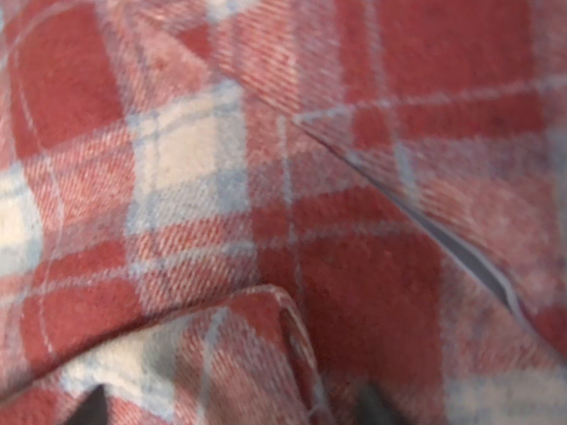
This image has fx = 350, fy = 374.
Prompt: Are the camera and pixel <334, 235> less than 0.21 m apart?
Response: yes

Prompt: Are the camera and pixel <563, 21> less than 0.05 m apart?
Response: no

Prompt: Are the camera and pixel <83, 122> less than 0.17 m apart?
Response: yes

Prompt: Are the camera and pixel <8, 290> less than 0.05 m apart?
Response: no

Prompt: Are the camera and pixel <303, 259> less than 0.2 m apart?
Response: yes

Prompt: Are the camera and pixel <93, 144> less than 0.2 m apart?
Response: yes

